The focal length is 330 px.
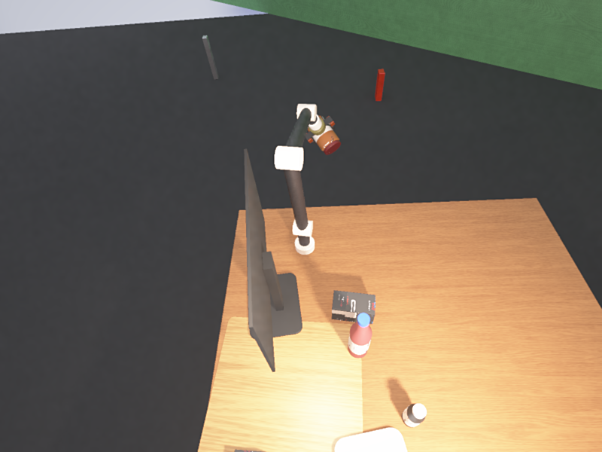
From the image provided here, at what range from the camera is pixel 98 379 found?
157.2 centimetres

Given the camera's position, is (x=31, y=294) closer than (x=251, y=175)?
No

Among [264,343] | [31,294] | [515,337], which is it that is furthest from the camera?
[31,294]

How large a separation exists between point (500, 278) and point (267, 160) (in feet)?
5.839

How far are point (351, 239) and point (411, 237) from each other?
22.5 cm

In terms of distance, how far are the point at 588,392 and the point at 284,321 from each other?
85.9 cm

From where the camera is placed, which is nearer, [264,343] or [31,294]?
[264,343]

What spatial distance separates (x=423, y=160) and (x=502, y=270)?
138.3cm

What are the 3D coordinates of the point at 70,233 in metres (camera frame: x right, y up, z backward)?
(-1.518, -0.052, -2.149)

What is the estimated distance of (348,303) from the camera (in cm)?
100.1

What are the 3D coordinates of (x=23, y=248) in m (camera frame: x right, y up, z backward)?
(-1.782, -0.147, -2.098)

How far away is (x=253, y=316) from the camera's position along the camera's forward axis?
609mm

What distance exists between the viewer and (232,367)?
0.984 meters

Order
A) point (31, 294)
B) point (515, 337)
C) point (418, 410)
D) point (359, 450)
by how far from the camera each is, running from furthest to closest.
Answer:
point (31, 294) → point (515, 337) → point (359, 450) → point (418, 410)

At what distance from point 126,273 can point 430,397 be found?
1.737 m

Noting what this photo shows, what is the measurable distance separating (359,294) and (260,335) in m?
0.441

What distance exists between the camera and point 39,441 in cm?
142.8

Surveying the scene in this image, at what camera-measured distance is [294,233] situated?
1.130 meters

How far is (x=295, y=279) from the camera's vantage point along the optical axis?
3.737ft

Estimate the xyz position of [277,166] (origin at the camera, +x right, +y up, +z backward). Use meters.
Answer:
(-0.059, 0.147, -0.811)

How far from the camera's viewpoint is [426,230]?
1241 mm

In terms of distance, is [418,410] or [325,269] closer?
[418,410]

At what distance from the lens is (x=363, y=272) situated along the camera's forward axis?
115.1cm
